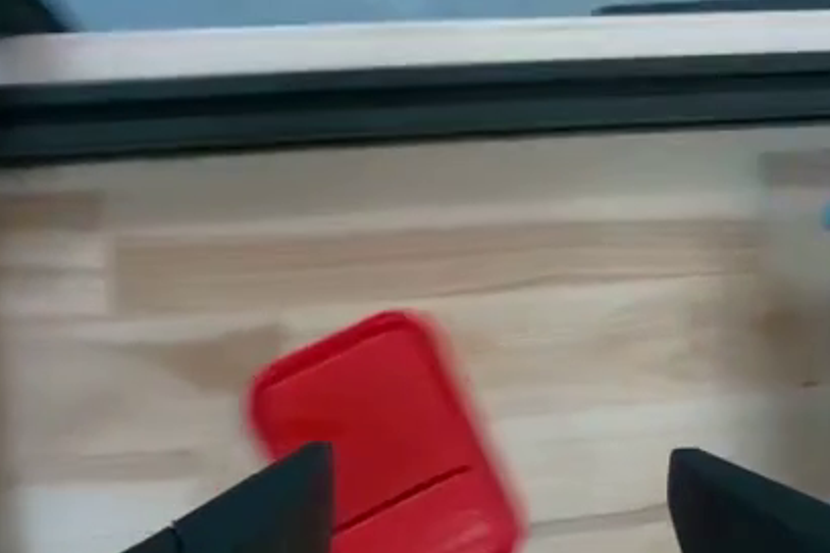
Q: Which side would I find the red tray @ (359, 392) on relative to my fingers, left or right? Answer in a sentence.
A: Relative to the gripper, the red tray is on the left.
